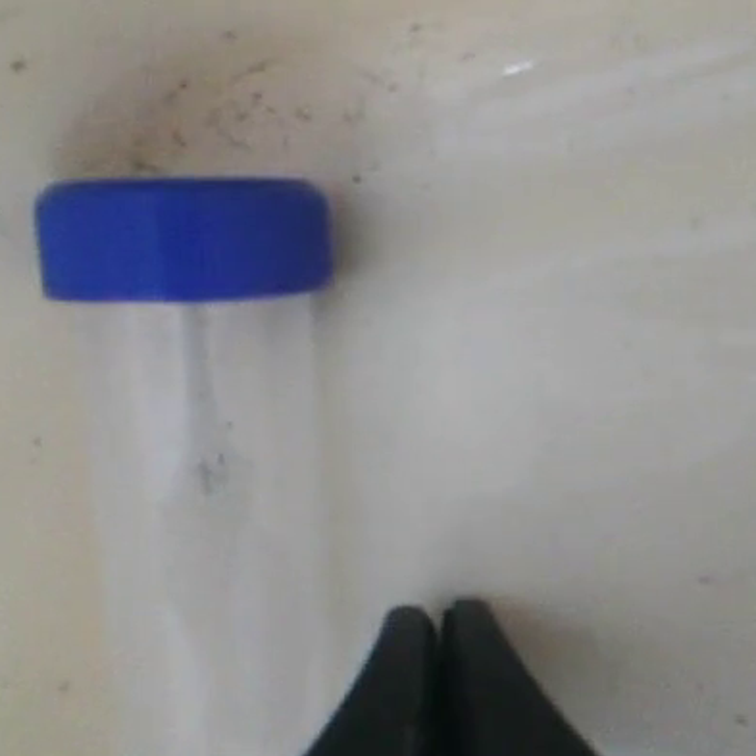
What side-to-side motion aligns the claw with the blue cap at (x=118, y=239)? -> Roughly 3.2 centimetres left for the blue cap at (x=118, y=239).
